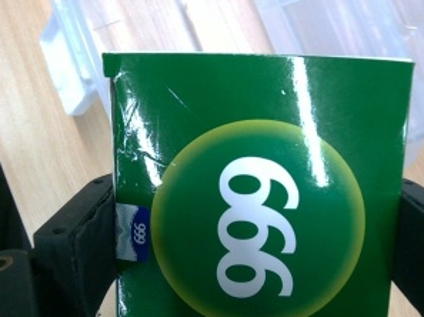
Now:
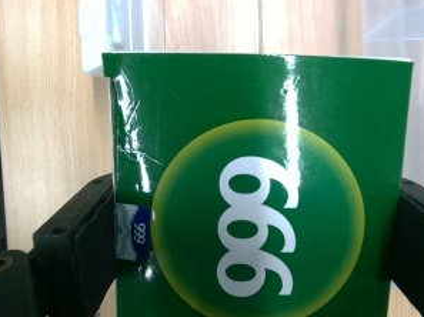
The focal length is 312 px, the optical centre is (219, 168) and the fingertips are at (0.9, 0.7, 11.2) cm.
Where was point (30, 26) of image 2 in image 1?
[12, 100]
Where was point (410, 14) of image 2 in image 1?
out of view
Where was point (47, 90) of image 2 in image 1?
[41, 146]
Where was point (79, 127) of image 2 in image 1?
[77, 167]
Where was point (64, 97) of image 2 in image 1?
[57, 147]
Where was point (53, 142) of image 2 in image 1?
[59, 186]
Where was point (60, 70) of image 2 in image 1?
[47, 126]
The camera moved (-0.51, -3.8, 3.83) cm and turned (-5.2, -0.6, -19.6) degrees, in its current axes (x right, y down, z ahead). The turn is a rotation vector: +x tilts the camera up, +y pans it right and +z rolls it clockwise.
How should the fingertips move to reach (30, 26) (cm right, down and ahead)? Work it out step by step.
Match in image 1: (12, 100)
Lens distortion: small
With the camera's turn undone = (12, 100) rotated by (5.2, 0.6, 19.6) degrees = (50, 3)
Parallax in y = 3 - 26 = -23 px
Pixels from centre = 3 - 168 = -165 px
Depth = (focal length × move down - pixels from centre × move ahead) / parallax = (312 × (-3.8) - (-165) × 3.83) / (-23) = (-1185.6 - (-631.95)) / (-23) = -553.65 / (-23) = 24.1 cm
Right of the camera ≈ -14.8 cm
Down from the camera ≈ -11.1 cm
Offset = (right, down, depth) - fingertips = (-14.8, -11.1, 24.1) - (0.9, 0.7, 11.2) = (-15.7, -11.8, 12.9) cm
Would the fingertips close on that exact spot? no
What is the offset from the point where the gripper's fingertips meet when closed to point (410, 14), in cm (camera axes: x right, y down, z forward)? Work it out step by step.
Match in image 1: out of view, so can't triangulate
Depth by eye ≈ 25.7 cm
Right of the camera ≈ 16.0 cm
Down from the camera ≈ -12.8 cm
Offset = (right, down, depth) - fingertips = (16.0, -12.8, 25.7) - (0.9, 0.7, 11.2) = (15.1, -13.5, 14.5) cm
Would the fingertips close on that exact spot? no
